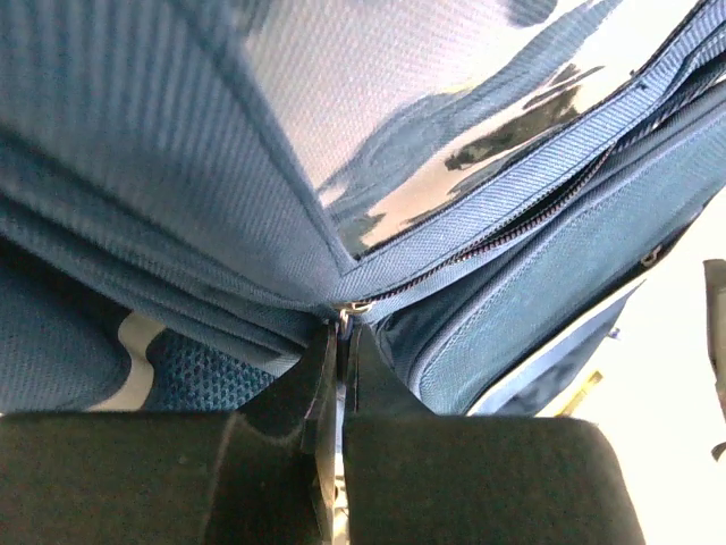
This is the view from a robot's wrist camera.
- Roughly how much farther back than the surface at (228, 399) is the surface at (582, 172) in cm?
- 2.3 cm
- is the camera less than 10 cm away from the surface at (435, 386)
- nope
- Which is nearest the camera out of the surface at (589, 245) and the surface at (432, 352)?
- the surface at (432, 352)
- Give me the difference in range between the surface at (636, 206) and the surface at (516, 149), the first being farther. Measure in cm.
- 6.8 cm
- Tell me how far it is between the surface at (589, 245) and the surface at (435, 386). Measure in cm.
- 9.8 cm
